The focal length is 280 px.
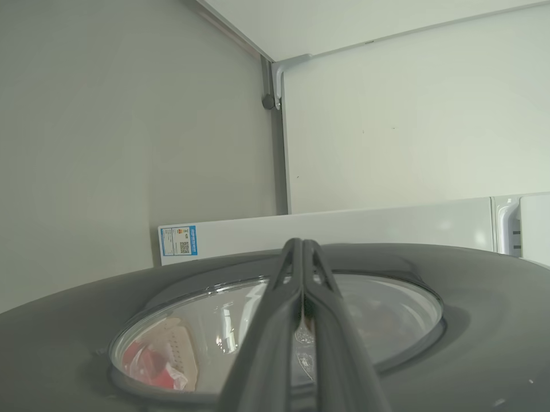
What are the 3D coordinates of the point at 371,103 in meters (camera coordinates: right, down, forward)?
(0.309, -0.328, 0.879)

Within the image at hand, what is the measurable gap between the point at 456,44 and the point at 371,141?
0.366m

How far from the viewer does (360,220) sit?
1.439 feet

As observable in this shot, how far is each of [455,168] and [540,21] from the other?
0.459 metres

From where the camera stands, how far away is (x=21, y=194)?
1.510 feet

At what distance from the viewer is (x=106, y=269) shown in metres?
0.559

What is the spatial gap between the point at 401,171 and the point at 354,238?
0.512 meters

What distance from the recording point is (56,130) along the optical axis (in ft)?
1.650

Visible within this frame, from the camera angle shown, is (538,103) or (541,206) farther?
(538,103)

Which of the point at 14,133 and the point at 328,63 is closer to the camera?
the point at 14,133

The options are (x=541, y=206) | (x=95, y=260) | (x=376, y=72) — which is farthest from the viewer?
(x=376, y=72)

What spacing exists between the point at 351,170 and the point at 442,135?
291mm

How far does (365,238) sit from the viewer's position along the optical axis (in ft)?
1.420

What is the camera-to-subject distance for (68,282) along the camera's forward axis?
1.672 ft

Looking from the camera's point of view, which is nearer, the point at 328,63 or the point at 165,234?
the point at 165,234

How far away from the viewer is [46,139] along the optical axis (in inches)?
19.23

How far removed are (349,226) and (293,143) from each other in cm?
60.5

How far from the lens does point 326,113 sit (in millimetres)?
940

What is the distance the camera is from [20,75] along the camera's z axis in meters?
0.446

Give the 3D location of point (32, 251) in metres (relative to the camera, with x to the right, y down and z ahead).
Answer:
(-0.387, 0.073, 0.474)

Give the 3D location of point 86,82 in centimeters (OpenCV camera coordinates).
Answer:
(-34.2, -22.6, 54.7)

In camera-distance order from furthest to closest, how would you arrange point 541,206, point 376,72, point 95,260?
point 376,72, point 95,260, point 541,206

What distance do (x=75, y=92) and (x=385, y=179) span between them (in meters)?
0.789
